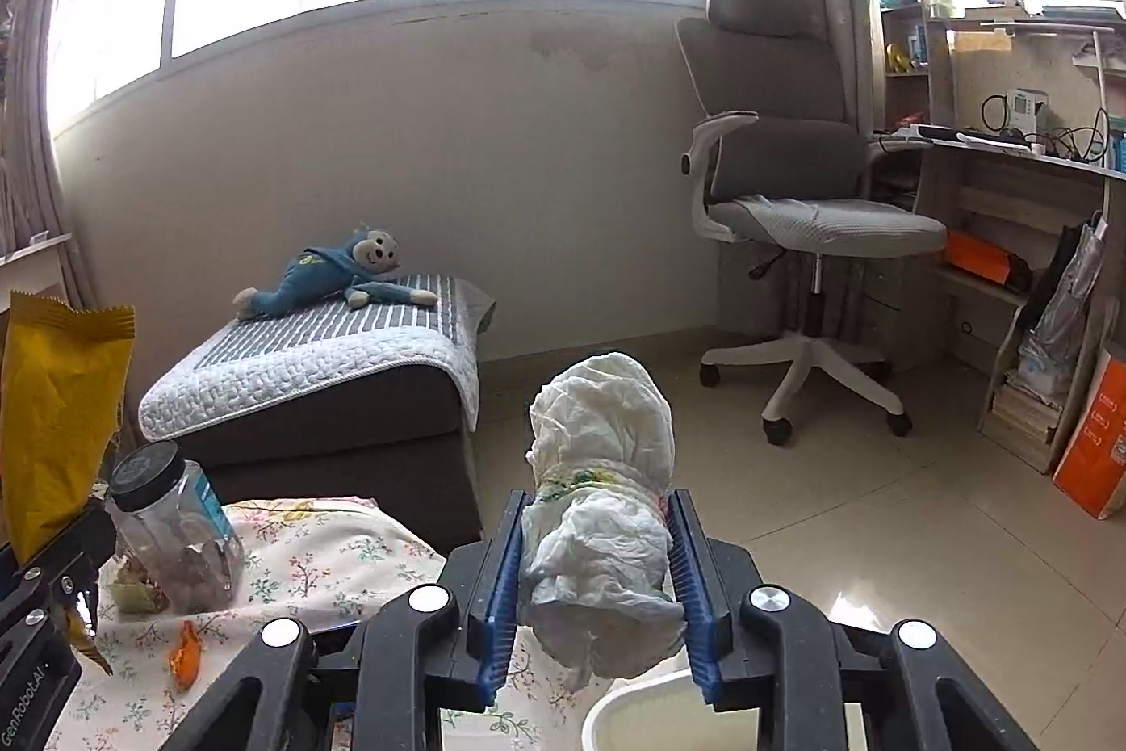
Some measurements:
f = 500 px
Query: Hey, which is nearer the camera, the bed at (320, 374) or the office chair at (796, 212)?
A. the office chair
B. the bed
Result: B. the bed
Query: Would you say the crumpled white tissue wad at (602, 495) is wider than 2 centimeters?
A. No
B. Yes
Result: B. Yes
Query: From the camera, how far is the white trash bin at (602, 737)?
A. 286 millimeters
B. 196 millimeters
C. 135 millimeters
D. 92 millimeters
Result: A. 286 millimeters
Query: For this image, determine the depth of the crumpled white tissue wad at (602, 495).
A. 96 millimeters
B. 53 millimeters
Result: A. 96 millimeters
